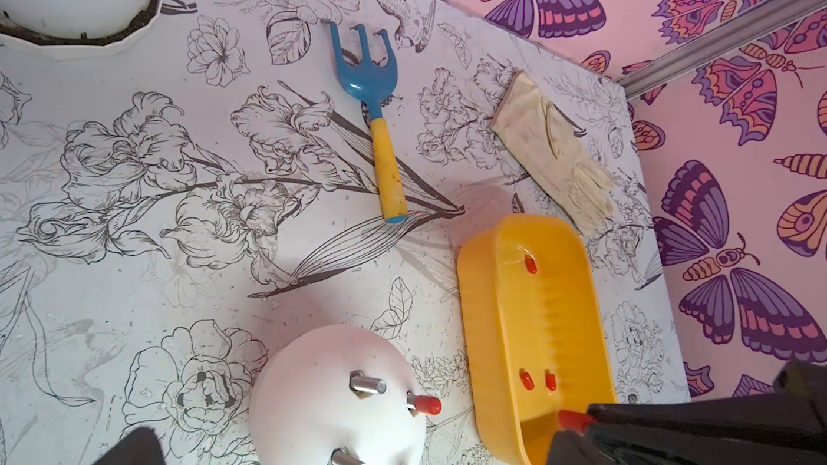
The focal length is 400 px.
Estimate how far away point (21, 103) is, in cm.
27.7
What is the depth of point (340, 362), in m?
0.24
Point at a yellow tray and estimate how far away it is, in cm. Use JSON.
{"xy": [531, 316], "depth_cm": 49.1}
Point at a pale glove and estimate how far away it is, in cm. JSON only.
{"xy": [531, 125], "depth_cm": 57.6}
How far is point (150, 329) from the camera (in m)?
0.29
